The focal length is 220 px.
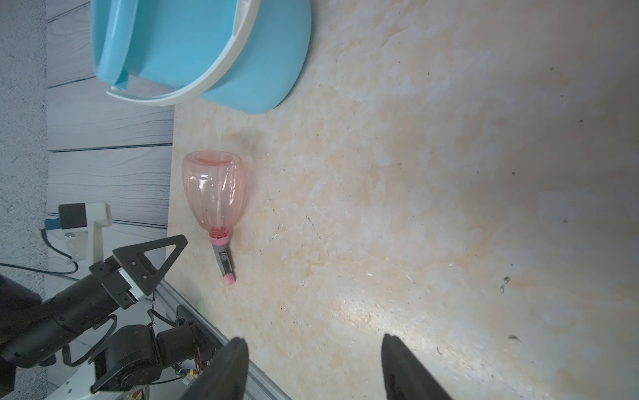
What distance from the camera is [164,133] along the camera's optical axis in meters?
0.59

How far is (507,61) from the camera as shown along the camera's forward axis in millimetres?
155

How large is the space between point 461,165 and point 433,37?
0.338 feet

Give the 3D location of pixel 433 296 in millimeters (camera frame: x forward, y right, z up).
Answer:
(182, 97, -64)

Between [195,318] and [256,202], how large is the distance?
290 millimetres

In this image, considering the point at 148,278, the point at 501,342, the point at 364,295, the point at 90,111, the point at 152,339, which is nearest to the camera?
the point at 501,342

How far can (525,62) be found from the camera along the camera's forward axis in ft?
0.49

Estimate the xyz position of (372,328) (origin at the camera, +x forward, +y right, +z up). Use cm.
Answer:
(21.6, 5.6, -10.4)

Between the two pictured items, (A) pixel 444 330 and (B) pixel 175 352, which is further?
(B) pixel 175 352

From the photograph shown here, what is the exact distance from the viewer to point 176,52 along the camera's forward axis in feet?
0.62

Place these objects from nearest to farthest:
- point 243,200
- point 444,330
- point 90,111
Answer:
1. point 444,330
2. point 243,200
3. point 90,111

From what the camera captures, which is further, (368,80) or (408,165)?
(368,80)

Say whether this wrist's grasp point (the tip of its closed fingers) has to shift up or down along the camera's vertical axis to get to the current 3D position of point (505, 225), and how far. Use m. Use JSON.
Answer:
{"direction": "up", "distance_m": 0.043}

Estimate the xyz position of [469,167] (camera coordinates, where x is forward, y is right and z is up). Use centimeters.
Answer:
(16.8, 11.6, 3.2)

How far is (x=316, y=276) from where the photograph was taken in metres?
0.26

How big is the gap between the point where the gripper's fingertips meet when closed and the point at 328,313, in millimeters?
165

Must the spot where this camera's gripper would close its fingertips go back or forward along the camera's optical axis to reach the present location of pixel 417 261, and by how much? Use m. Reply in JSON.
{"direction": "forward", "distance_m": 0.096}

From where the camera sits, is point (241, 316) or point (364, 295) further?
point (241, 316)

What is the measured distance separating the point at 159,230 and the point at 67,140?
0.26 m

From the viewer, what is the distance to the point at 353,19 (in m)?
0.23

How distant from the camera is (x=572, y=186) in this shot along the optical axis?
135mm

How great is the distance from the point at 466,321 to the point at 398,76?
198 mm

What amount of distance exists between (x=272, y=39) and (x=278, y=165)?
5.22 inches

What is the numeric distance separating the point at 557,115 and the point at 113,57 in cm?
31.1

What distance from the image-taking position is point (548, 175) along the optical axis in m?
0.14

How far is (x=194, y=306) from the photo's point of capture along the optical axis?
0.48m

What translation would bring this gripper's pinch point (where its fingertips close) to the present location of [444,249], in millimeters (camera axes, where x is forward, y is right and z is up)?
(82, 102, 24)
